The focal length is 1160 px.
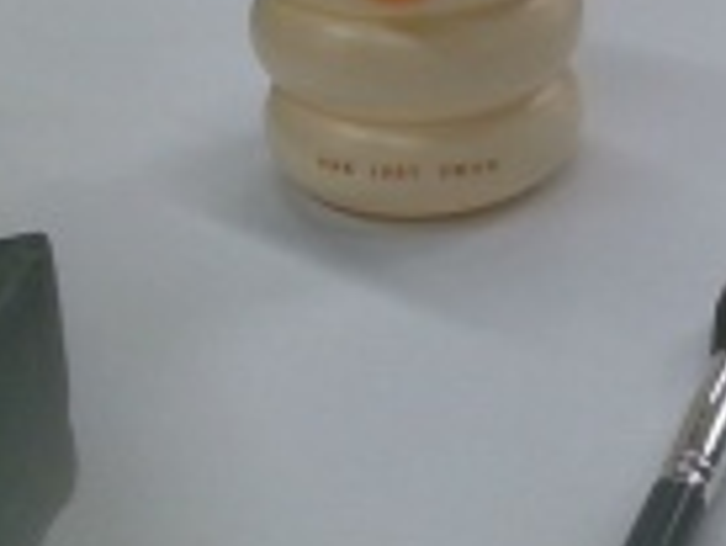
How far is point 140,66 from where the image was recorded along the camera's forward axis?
475mm

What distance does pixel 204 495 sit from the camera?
0.262 metres

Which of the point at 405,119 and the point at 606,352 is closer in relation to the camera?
the point at 606,352

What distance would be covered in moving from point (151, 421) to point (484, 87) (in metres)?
0.127

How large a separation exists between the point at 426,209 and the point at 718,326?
0.326 feet

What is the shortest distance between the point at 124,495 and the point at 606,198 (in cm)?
16.9

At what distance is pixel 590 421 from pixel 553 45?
0.121m

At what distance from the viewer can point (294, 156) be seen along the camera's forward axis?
14.03 inches

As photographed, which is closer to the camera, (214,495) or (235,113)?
(214,495)

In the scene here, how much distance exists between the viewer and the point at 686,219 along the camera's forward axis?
33.5 cm

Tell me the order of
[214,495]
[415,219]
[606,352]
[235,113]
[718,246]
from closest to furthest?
1. [214,495]
2. [606,352]
3. [718,246]
4. [415,219]
5. [235,113]

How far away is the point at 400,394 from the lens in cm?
28.3

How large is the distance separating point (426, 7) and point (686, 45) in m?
0.182

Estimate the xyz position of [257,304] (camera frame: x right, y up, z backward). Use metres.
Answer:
(-0.028, -0.008, -0.322)

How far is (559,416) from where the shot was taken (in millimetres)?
270

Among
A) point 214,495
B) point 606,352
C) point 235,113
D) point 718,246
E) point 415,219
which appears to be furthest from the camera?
point 235,113

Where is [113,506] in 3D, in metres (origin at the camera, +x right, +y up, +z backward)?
(-0.053, -0.050, -0.262)

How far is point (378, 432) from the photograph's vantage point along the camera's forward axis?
10.74 inches

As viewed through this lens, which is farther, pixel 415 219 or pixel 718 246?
pixel 415 219

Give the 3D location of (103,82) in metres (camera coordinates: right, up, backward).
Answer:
(-0.100, 0.075, -0.464)

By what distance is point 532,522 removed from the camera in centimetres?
24.2

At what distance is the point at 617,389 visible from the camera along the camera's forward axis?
274 mm

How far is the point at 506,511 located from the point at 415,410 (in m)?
0.040
